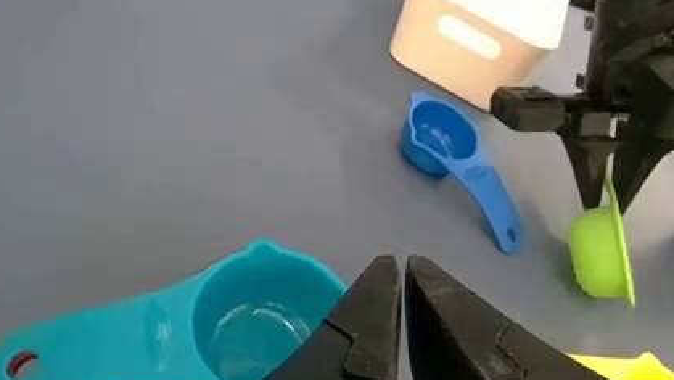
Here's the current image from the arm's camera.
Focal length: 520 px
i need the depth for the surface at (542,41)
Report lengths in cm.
It's 42.7 centimeters away.
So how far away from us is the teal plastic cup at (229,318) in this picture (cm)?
Looks like 24.3 centimeters.
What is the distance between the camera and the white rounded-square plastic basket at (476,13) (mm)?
Estimated at 424 millimeters.
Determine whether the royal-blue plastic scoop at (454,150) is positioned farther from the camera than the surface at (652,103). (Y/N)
Y
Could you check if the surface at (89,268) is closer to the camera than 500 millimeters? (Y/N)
Y
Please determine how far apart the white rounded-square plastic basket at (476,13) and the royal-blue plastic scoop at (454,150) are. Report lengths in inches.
The distance is about 4.6 inches.
